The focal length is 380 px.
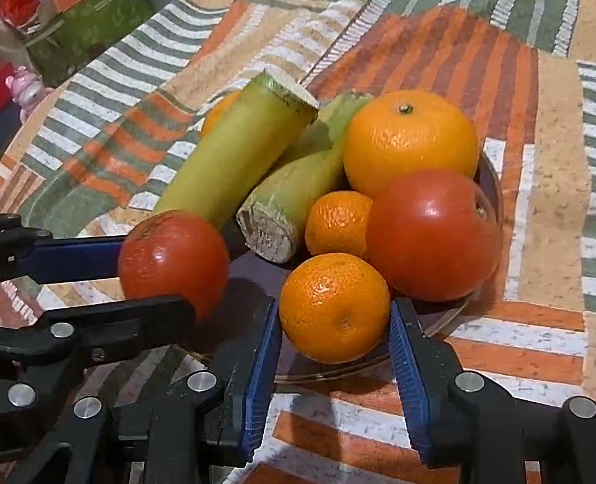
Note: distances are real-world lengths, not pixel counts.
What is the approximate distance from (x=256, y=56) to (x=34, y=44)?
1465mm

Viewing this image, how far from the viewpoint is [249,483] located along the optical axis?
130 millimetres

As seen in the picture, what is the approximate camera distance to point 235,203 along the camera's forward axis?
0.182 meters

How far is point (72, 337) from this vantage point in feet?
0.296

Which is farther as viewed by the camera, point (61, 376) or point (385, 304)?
point (385, 304)

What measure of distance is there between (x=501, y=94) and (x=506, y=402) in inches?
8.89

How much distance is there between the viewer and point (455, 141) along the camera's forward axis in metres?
0.152

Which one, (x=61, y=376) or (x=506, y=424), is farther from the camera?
(x=61, y=376)

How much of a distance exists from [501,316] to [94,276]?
0.173 metres

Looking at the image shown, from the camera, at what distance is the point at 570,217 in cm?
16.0

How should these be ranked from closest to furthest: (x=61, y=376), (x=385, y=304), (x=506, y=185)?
(x=61, y=376) → (x=385, y=304) → (x=506, y=185)

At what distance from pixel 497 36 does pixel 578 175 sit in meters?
0.199

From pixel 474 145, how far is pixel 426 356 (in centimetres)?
11.0

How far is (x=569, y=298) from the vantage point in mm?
141

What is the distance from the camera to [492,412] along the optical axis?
6.5 centimetres

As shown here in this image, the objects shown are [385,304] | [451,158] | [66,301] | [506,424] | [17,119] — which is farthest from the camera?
[17,119]

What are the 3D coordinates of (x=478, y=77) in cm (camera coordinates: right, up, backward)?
(13.1, 12.0, -24.0)

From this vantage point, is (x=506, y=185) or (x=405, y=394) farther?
(x=506, y=185)

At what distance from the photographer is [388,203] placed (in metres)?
0.134

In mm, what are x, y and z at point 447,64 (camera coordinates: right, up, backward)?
(115, 138, -260)

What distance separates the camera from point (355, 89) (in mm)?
268

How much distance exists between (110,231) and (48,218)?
0.255 ft

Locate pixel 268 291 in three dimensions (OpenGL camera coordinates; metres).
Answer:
(-0.014, -0.024, -0.185)
